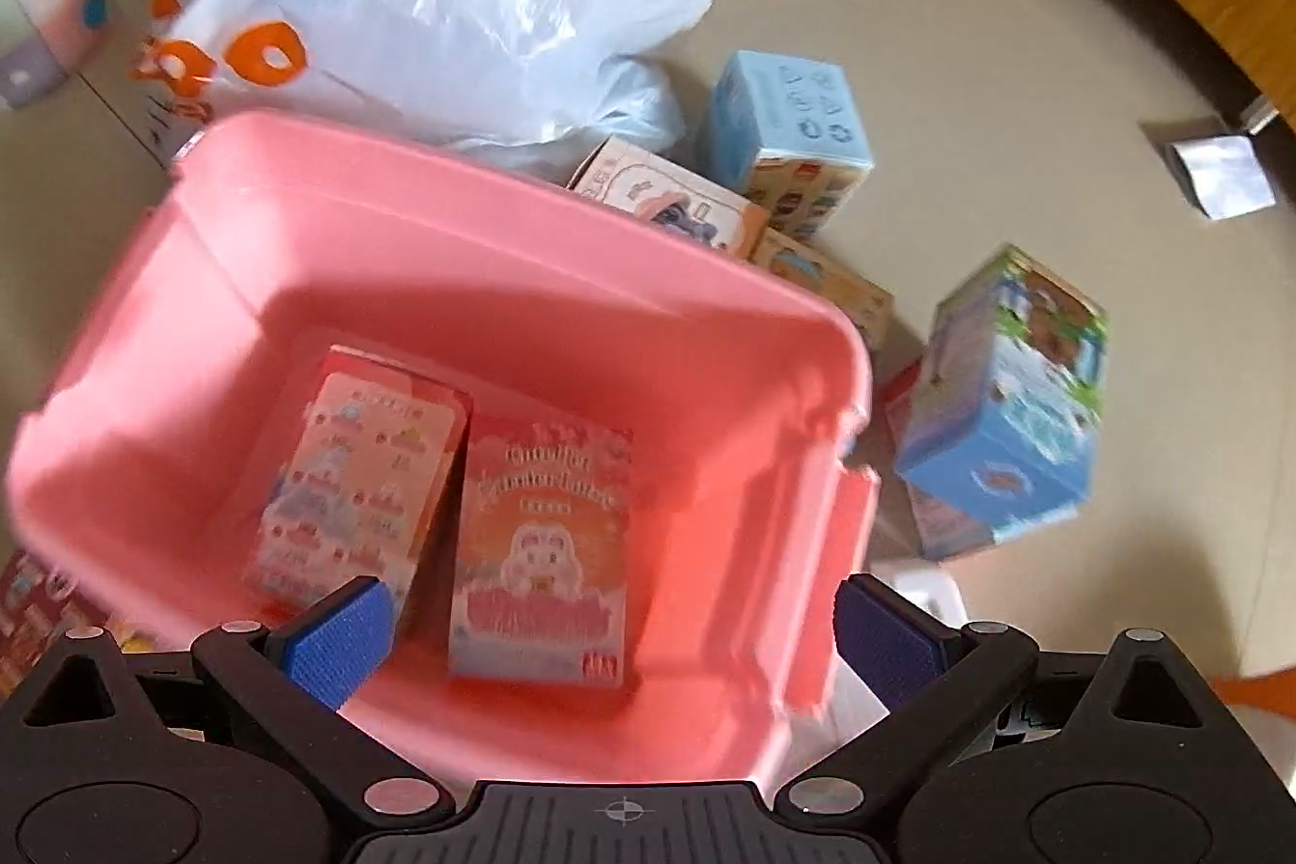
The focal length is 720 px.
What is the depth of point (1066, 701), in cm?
7.6
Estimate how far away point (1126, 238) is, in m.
0.534
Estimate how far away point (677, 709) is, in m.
0.256
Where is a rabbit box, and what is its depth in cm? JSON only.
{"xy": [545, 551], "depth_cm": 28.3}
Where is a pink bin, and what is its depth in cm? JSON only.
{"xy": [477, 243], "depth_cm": 27.3}
